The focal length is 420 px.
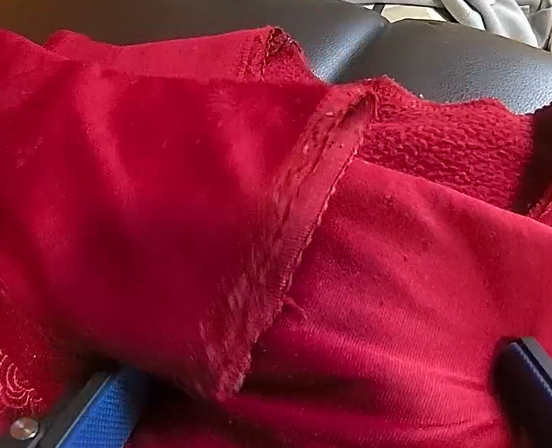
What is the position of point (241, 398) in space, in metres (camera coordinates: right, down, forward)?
(-0.010, 0.046, 0.104)

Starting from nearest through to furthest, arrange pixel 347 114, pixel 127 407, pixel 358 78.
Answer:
pixel 127 407, pixel 347 114, pixel 358 78

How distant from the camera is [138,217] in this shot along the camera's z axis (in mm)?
114

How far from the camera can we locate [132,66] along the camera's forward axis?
20.5cm

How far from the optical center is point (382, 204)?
11.9 centimetres

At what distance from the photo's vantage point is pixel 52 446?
0.07 metres

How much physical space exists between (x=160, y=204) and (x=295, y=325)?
0.05 metres

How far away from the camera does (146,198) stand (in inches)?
4.63

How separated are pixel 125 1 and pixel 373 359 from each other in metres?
0.39

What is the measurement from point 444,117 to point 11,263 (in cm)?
18.0

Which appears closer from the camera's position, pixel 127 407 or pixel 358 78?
pixel 127 407

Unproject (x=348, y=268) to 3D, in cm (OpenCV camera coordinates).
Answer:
(1.9, 1.2, 11.2)

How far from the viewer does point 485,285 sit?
0.11 m

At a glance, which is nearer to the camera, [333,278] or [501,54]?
[333,278]

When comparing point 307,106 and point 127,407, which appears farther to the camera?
point 307,106

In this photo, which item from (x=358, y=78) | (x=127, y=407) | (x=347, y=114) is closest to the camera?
(x=127, y=407)

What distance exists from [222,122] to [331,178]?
39 millimetres

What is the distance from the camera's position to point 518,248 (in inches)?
4.38

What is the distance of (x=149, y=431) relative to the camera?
10.7cm

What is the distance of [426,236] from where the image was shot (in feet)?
0.38

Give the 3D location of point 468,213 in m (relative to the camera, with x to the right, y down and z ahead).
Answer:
(0.057, -0.003, 0.117)

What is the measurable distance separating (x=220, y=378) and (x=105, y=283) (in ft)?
0.13
